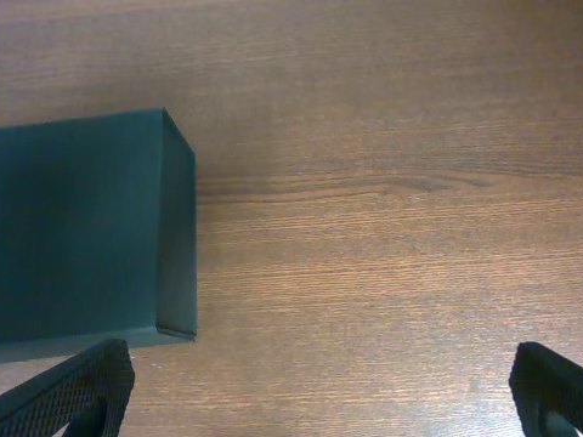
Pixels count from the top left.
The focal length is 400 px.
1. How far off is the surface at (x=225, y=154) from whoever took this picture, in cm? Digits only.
41.1
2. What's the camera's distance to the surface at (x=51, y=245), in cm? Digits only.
30.0
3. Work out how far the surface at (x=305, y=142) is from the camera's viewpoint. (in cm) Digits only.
40.6
